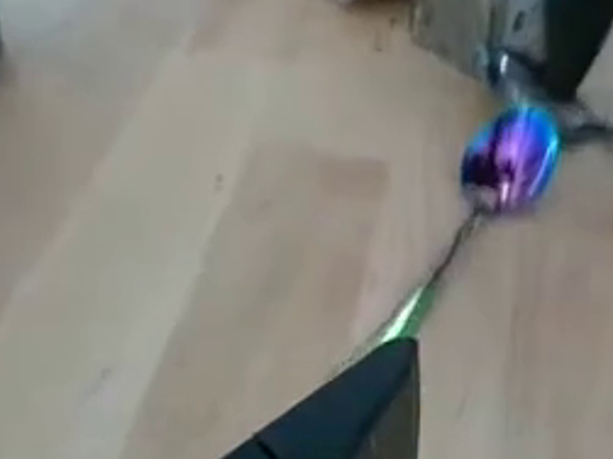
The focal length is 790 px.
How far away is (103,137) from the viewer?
11.36 inches

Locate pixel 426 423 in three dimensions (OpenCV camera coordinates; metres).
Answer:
(0.032, 0.051, 0.208)

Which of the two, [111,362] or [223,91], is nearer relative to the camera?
[111,362]

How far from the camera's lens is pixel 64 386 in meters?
0.220

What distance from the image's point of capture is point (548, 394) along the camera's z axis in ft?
0.694

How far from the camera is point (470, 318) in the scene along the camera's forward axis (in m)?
0.231

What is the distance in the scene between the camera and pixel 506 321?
23.0cm

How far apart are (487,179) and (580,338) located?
6.3 centimetres

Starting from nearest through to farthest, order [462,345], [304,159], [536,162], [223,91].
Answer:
[462,345] < [536,162] < [304,159] < [223,91]

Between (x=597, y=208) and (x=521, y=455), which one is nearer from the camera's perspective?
(x=521, y=455)

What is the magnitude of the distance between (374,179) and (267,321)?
6.8cm

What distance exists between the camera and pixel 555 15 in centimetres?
22.7

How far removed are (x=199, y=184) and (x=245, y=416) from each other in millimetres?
90

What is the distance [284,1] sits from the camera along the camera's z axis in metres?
0.352

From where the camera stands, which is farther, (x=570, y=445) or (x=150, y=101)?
(x=150, y=101)

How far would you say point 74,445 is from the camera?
0.682 ft

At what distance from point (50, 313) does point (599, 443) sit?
0.506ft

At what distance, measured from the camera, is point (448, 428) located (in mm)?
206

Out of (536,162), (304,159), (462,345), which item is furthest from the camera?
(304,159)

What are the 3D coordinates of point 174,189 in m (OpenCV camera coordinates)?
(-0.041, -0.013, 0.271)

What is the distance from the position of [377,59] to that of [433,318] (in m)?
0.132

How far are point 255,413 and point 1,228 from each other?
0.338ft

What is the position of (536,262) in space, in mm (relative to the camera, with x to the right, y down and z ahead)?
(73, 11, 245)
